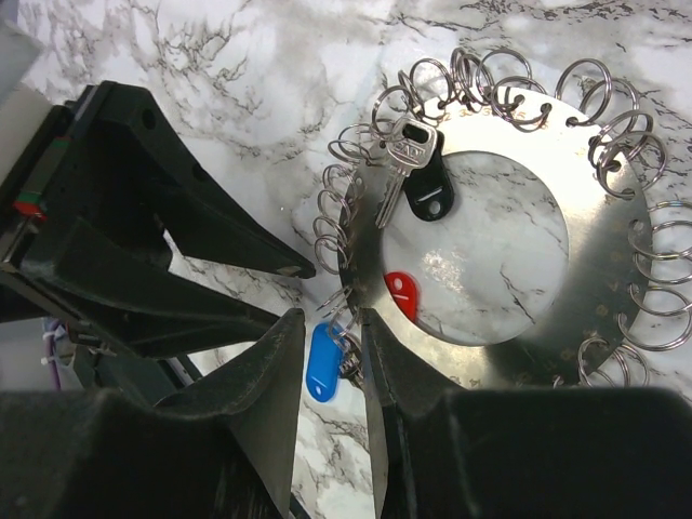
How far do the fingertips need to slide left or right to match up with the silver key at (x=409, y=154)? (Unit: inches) 1.4 in right.
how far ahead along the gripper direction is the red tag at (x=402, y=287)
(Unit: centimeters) 4.5 cm.
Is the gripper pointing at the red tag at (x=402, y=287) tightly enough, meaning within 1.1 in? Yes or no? No.
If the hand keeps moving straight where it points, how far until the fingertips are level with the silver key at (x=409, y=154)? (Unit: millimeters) 88 mm.
